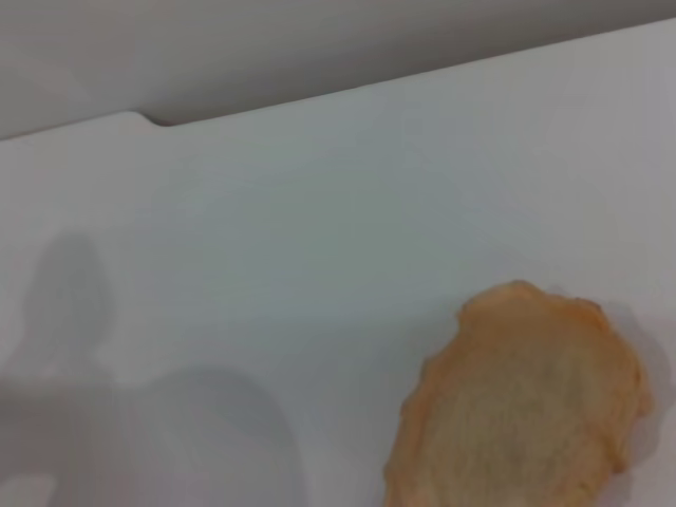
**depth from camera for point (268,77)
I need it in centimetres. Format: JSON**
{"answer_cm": 38.9}

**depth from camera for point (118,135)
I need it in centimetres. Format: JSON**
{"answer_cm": 45.1}

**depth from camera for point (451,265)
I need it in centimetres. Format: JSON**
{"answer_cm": 26.9}

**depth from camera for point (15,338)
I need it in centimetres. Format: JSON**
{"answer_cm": 40.1}

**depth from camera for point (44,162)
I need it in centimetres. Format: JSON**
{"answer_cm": 48.7}

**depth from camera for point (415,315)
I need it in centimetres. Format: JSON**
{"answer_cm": 26.6}

